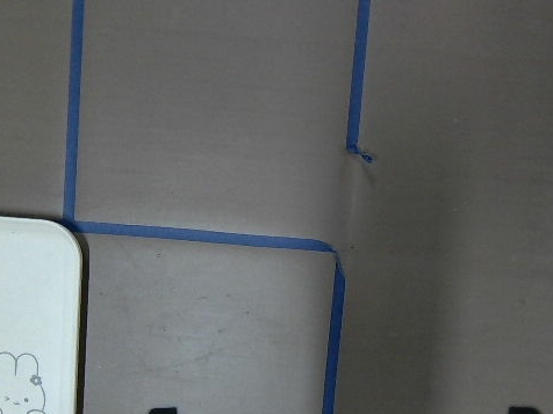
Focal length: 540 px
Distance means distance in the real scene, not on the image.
measured distance the spot at (13,331) to the spot at (5,13):
10.9in
depth to the spot at (500,57):
17.7in
the spot at (475,14) distance from the spot at (478,379):
12.4in
sensor-to-spot at (475,14) distance:
17.6in
depth of the spot at (399,247):
18.2in
the spot at (13,331) depth from viewpoint:
19.3in
depth of the spot at (200,230):
18.7in
depth to the spot at (478,379):
18.3in
